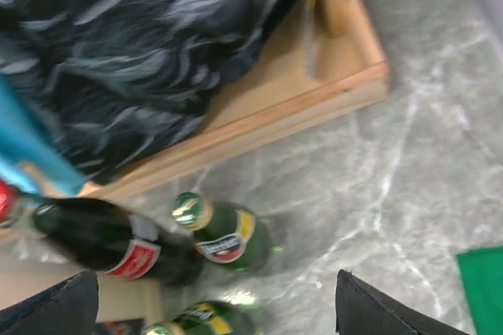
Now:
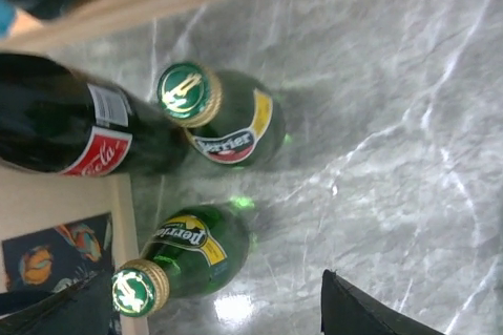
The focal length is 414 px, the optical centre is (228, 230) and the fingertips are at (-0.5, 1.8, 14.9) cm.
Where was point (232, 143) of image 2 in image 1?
[225, 244]
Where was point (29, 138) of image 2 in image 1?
[94, 245]
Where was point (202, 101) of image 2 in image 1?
[199, 212]
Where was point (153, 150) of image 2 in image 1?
[177, 264]
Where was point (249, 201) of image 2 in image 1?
[252, 301]
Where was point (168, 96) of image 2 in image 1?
[177, 211]
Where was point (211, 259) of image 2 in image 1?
[218, 331]
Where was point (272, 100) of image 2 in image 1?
[256, 218]
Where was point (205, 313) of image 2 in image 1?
out of view
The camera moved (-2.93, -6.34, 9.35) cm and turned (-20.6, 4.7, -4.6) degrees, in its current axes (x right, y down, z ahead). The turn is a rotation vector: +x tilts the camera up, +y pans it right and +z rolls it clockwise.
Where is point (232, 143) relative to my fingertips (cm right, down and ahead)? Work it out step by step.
Same point in image 1: (225, 244)
Lens distortion: small
Corrected for the turn = (225, 244) rotated by (20.6, -4.7, 4.6) degrees = (195, 88)
Parallax in y = 88 − 143 = -55 px
Pixels from centre = 88 − 230 = -142 px
Depth = (focal length × move down − pixels from centre × move ahead) / parallax = (414 × (-6.34) − (-142) × 9.35) / (-55) = (-2624.76 − (-1327.7)) / (-55) = -1297.06 / (-55) = 23.6 cm
Right of the camera = (x − centre x) × depth / focal length = (232 − 228) × 23.6 / 414 = 0.2 cm
Down from the camera = (y − centre y) × depth / focal length = (143 − 230) × 23.6 / 414 = -5.0 cm
Offset = (right, down, depth) − fingertips = (0.2, -5.0, 23.6) − (-0.5, 1.8, 14.9) = (0.7, -6.8, 8.7) cm
If I closed now, would that point be between the fingertips? no
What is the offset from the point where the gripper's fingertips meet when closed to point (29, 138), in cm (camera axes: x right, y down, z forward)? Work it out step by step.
Same point in image 1: (94, 245)
Lens distortion: small
Corrected for the turn = (94, 245) rotated by (20.6, -4.7, 4.6) degrees = (51, 76)
Parallax in y = 76 − 138 = -62 px
Pixels from centre = 76 − 230 = -154 px
Depth = (focal length × move down − pixels from centre × move ahead) / parallax = (414 × (-6.34) − (-154) × 9.35) / (-62) = (-2624.76 − (-1439.9)) / (-62) = -1184.86 / (-62) = 19.1 cm
Right of the camera = (x − centre x) × depth / focal length = (29 − 228) × 19.1 / 414 = -9.2 cm
Down from the camera = (y − centre y) × depth / focal length = (138 − 230) × 19.1 / 414 = -4.2 cm
Offset = (right, down, depth) − fingertips = (-9.2, -4.2, 19.1) − (-0.5, 1.8, 14.9) = (-8.7, -6.0, 4.2) cm
If I closed now, would that point be between the fingertips? no
